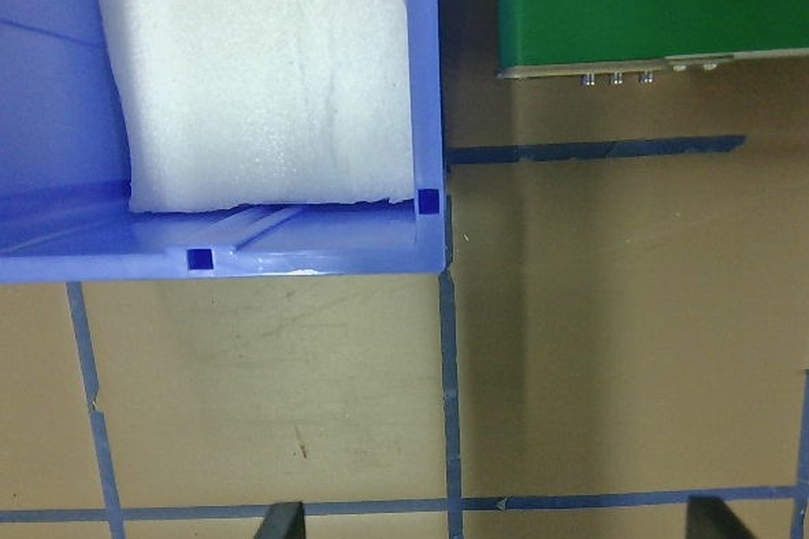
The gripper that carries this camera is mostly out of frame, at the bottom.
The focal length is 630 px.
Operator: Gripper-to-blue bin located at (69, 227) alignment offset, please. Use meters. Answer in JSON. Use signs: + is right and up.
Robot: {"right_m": -0.198, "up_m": 0.070}
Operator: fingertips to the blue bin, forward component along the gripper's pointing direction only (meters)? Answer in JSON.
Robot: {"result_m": 0.161}
